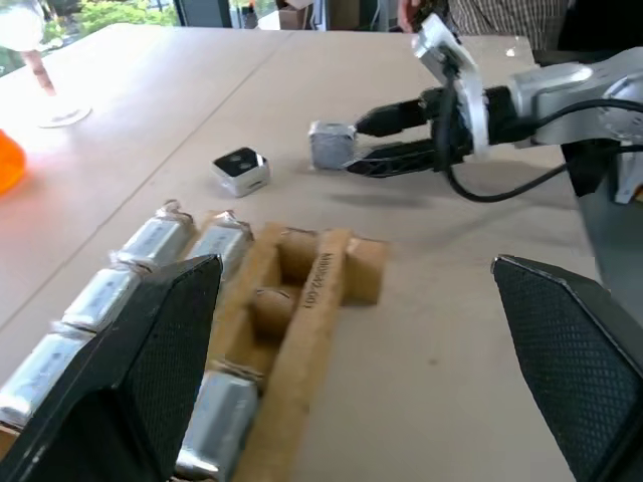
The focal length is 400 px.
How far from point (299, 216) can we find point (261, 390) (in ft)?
0.559

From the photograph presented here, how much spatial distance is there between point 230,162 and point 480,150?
0.209 metres

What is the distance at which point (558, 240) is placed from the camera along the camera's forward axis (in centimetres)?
29.0

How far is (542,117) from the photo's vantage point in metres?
0.293

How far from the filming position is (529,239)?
293 millimetres

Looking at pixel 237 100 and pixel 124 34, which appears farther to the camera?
pixel 124 34

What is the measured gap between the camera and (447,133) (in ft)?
0.945

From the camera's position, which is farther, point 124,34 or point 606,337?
point 124,34

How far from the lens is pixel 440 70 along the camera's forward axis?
0.277 meters

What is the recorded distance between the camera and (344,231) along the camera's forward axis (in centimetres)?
25.6

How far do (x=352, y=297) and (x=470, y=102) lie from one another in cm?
16.0

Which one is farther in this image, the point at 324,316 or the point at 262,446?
the point at 324,316

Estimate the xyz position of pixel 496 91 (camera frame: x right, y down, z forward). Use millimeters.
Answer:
(132, -115, 295)

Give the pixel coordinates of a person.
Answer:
(492, 15)

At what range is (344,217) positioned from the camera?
1.060ft

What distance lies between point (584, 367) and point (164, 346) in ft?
0.240

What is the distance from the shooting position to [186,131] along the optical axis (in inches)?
17.36

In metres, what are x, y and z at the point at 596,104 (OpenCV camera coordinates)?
(0.194, -0.098, 0.274)
